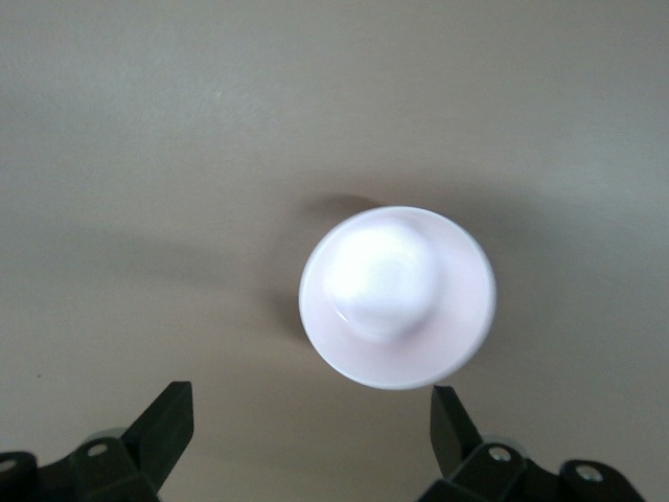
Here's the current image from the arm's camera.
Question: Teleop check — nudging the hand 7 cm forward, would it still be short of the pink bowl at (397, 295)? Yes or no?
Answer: Yes.

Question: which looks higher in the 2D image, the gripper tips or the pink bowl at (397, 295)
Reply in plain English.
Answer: In the 2D image, the pink bowl at (397, 295) appears higher than the gripper tips.

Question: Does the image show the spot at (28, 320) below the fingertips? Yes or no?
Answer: No.

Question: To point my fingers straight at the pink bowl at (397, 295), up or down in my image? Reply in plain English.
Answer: In the wrist camera image, pointing straight at the pink bowl at (397, 295) requires the gripper to move up.

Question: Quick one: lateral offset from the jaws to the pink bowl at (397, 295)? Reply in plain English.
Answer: The sideways correction needed to align the end effector with the pink bowl at (397, 295) is 5.3 cm to the right.

